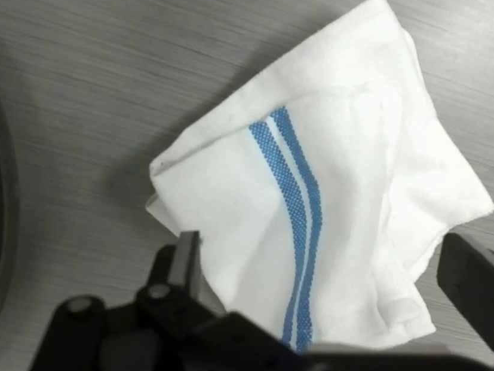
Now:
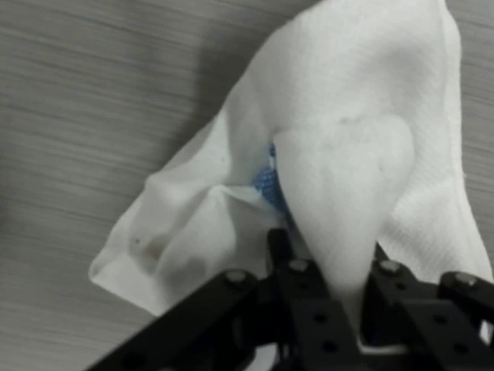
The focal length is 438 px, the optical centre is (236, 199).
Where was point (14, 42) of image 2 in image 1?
[140, 60]
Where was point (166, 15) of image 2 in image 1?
[238, 50]
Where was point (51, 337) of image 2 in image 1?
[120, 284]
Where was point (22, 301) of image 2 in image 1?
[104, 252]
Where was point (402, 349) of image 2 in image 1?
on the gripper
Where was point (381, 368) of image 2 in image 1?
on the gripper
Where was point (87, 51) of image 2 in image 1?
[186, 69]
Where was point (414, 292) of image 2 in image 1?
on the gripper
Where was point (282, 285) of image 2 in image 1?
on the gripper
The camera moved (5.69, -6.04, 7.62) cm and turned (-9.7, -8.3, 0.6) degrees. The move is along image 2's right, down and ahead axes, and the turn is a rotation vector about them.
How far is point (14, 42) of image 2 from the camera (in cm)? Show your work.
Same point in image 1: (140, 60)
Lens distortion: small
With the camera's turn undone = (140, 60) rotated by (9.7, 8.3, -0.6) degrees = (199, -22)
Disparity in x = 199 − 14 = 185 px
Pixels from centre = 199 − 236 = -37 px
Depth = (focal length × move right − pixels from centre × move ahead) ÷ disparity = (438 × 5.69 − (-37) × 7.62) ÷ 185 = (2492.22 − (-281.94)) ÷ 185 = 2774.16 ÷ 185 = 15.0 cm
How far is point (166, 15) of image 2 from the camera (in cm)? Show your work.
Same point in image 1: (238, 50)
Lens distortion: small
With the camera's turn undone = (238, 50) rotated by (9.7, 8.3, -0.6) degrees = (303, -42)
Disparity in x = 303 − 166 = 137 px
Pixels from centre = 303 − 236 = 67 px
Depth = (focal length × move right − pixels from centre × move ahead) ÷ disparity = (438 × 5.69 − 67 × 7.62) ÷ 137 = (2492.22 − 510.54) ÷ 137 = 1981.68 ÷ 137 = 14.5 cm
